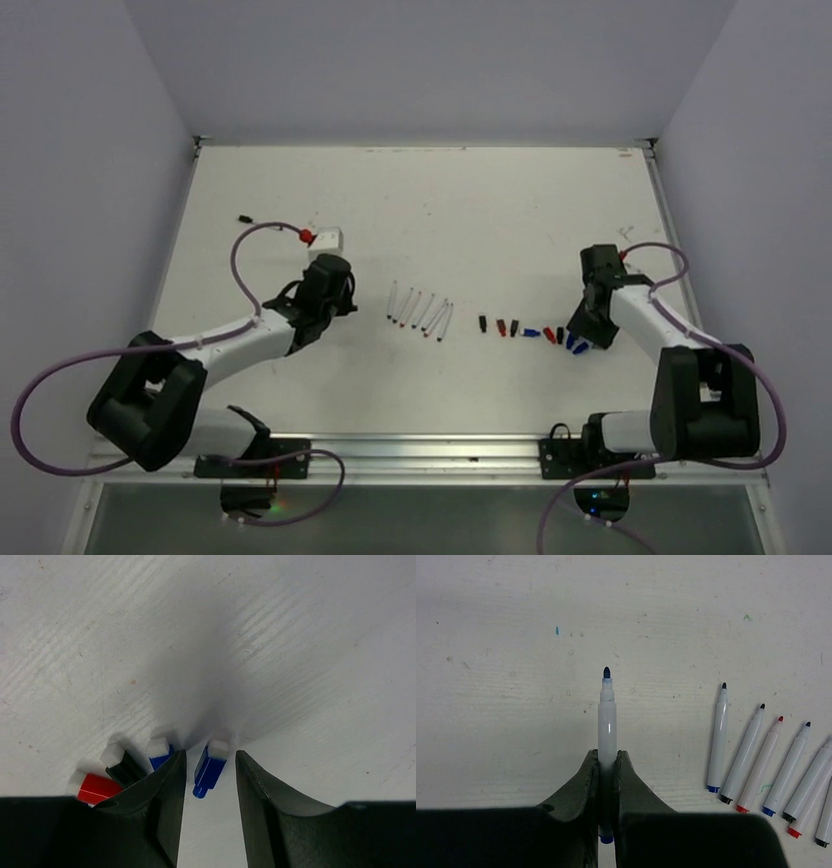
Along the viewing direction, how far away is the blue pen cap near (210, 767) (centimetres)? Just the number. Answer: 14.9
